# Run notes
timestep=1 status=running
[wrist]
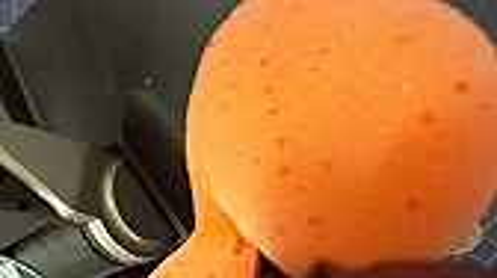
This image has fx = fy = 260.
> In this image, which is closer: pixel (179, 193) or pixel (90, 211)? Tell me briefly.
Pixel (90, 211), by the look of it.
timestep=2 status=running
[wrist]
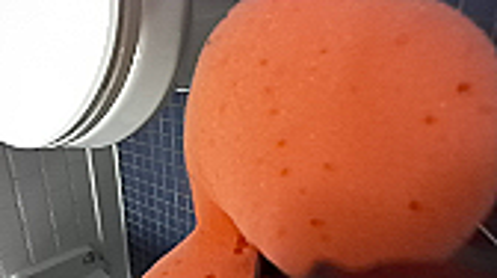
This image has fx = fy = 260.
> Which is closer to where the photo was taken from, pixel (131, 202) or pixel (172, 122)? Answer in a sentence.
That's pixel (172, 122).
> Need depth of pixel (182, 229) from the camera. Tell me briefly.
Looks like 93.5 centimeters.
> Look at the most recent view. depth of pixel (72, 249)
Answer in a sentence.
The camera is 99.1 centimeters from pixel (72, 249).
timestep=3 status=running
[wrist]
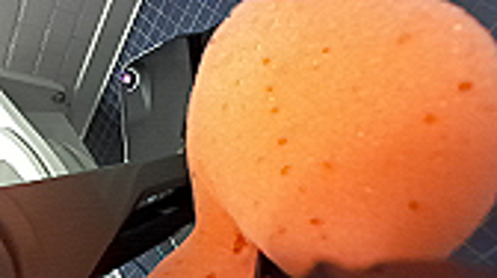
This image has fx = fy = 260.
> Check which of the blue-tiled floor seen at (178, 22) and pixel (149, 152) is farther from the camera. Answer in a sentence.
That's the blue-tiled floor seen at (178, 22).
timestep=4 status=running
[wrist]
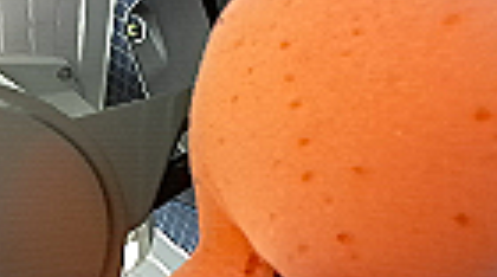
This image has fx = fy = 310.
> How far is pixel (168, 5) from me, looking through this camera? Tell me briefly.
Around 60.1 centimeters.
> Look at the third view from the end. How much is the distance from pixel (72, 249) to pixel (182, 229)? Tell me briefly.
Best guess: 45.2 centimeters.
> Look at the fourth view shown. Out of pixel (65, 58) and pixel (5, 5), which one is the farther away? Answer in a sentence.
Pixel (65, 58) is deeper.
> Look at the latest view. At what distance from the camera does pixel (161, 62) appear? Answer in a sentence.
Pixel (161, 62) sits about 64.3 centimeters away.
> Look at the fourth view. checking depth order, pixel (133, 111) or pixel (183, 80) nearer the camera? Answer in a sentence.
Pixel (133, 111) is in front.
